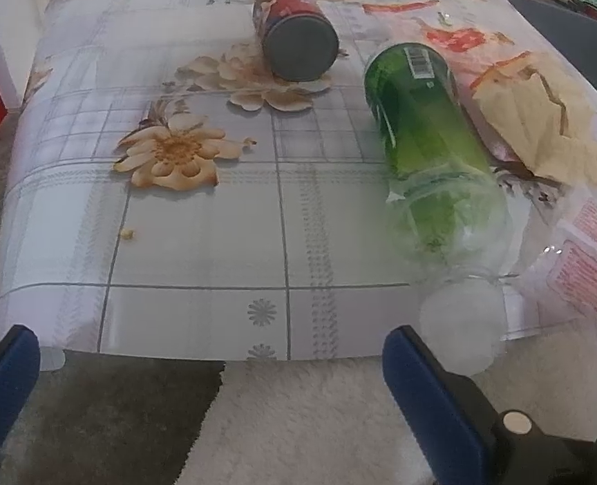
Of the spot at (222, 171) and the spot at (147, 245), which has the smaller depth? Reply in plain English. Pretty sure it's the spot at (147, 245).
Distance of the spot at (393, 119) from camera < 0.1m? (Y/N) N
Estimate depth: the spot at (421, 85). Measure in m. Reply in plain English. Close to 0.252m.
